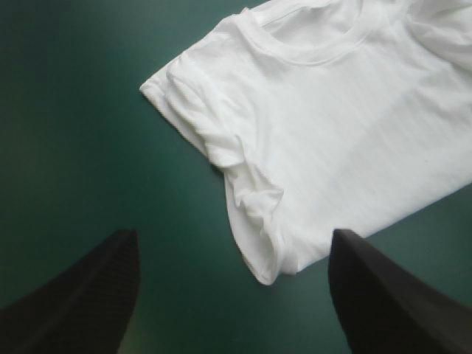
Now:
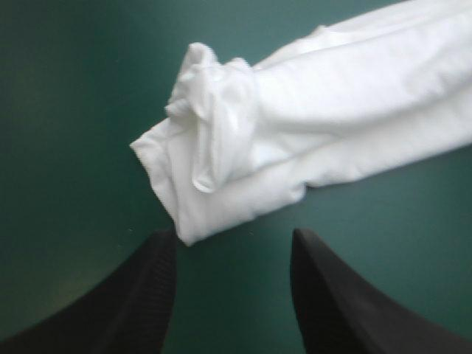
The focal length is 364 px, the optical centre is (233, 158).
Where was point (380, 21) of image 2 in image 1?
[292, 31]
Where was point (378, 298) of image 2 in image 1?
on the gripper
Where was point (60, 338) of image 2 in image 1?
on the gripper
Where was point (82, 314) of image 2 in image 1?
on the gripper
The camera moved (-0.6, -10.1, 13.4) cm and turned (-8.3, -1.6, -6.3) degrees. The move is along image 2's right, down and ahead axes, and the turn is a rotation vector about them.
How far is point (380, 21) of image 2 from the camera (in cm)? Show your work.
Same point in image 1: (292, 31)
Lens distortion: small
With the camera's turn undone = (292, 31) rotated by (8.3, 1.6, 6.3) degrees = (324, -24)
Shift in x = 324 - 380 = -56 px
Pixels from centre = 324 - 233 = 91 px
Depth = (focal length · move right - pixels from centre · move ahead) / shift = (364 · (-0.6) - 91 · 13.4) / (-56) = (-218.4 - 1219.4) / (-56) = -1437.8 / (-56) = 25.7 cm
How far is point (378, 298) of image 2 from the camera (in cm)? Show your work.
Same point in image 1: it moves with the camera, so can't triangulate
Depth ≈ 7.8 cm
